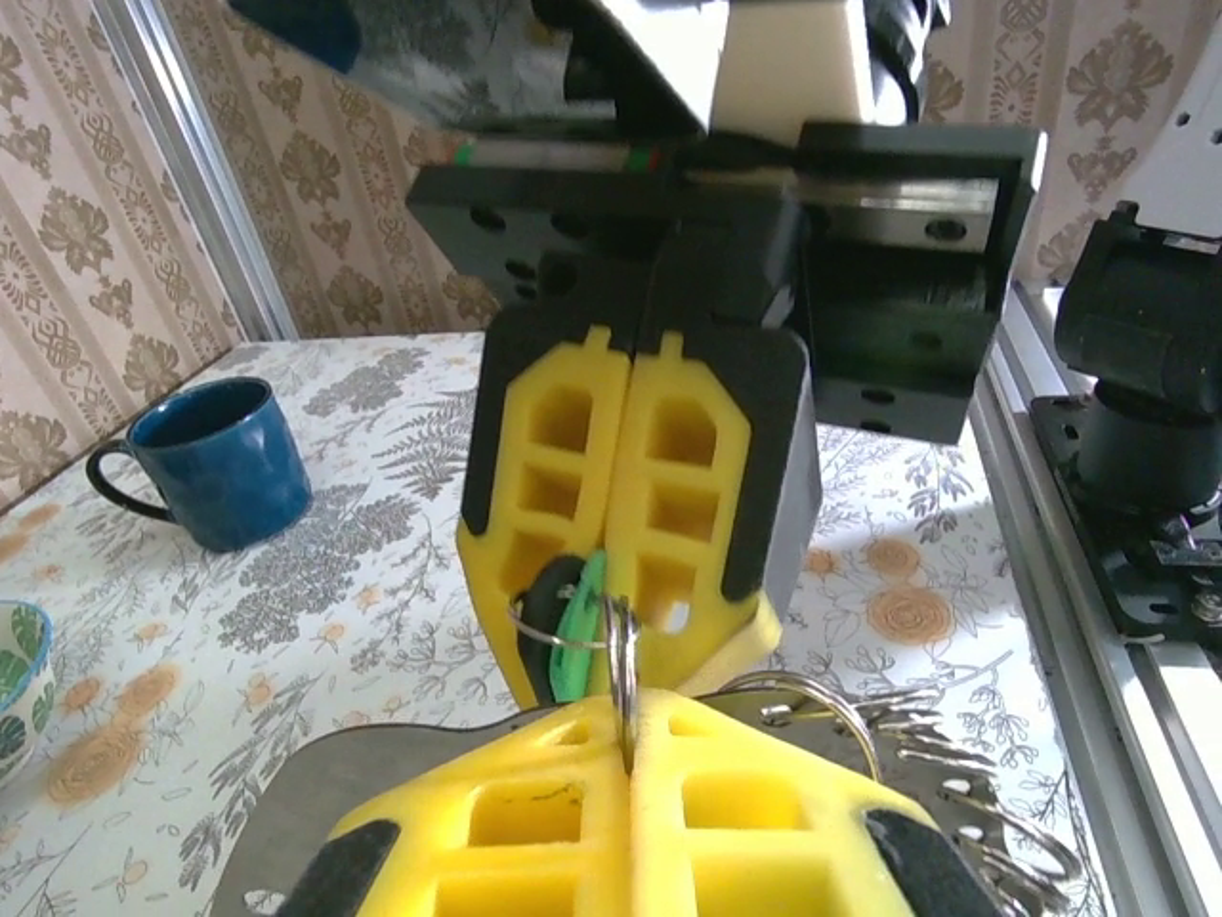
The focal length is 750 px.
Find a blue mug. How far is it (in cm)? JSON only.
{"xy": [214, 447], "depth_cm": 43.8}
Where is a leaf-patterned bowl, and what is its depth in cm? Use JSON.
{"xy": [27, 682], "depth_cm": 33.1}
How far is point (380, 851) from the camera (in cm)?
6.0
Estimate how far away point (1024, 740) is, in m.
0.29
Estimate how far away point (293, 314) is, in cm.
84.4
